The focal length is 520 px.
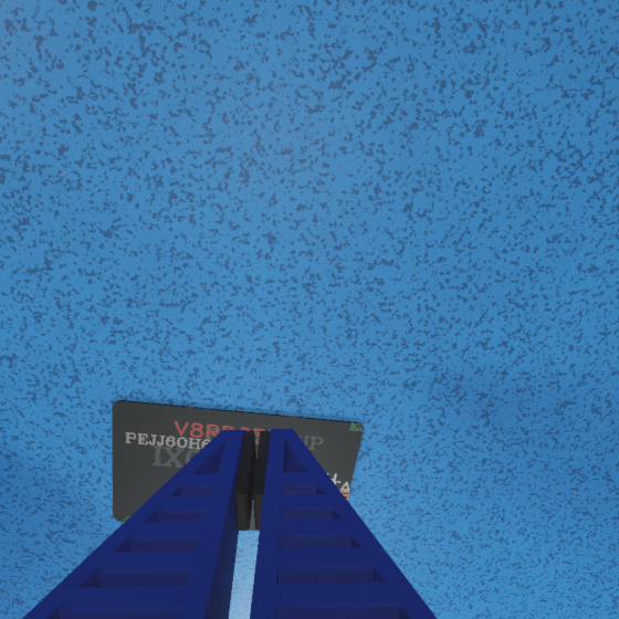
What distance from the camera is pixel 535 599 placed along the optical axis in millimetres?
226

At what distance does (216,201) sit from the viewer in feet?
0.487

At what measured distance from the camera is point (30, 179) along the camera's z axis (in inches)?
5.65

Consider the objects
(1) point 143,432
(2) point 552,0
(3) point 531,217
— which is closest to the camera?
(2) point 552,0

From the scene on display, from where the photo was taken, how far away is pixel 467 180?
14.9 centimetres

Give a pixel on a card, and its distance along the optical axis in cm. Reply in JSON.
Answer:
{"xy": [185, 429], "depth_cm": 17.9}

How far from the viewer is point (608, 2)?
13.2 centimetres

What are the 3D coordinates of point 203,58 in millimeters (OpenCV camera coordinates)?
(-27, -64, 133)

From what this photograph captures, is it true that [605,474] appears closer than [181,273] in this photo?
No

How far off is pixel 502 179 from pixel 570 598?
0.622 feet

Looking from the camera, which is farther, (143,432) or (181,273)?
(143,432)

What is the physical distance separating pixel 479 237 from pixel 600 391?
2.99 inches

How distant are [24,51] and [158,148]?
3.8 centimetres

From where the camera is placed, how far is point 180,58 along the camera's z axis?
0.133 meters

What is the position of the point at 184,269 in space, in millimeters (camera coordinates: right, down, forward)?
(-38, -12, 156)

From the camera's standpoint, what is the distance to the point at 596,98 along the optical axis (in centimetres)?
14.2

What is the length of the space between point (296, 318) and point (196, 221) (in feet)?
0.140

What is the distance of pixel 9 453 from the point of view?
7.13 inches
